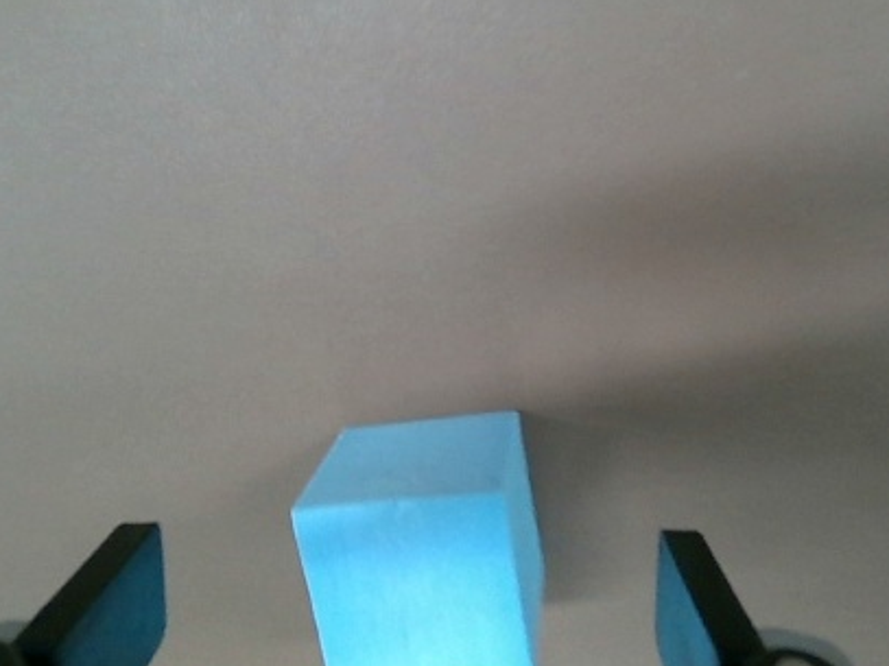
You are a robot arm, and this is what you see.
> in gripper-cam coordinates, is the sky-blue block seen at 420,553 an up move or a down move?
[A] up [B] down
B
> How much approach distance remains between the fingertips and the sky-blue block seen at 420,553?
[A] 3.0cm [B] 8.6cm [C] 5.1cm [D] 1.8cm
C
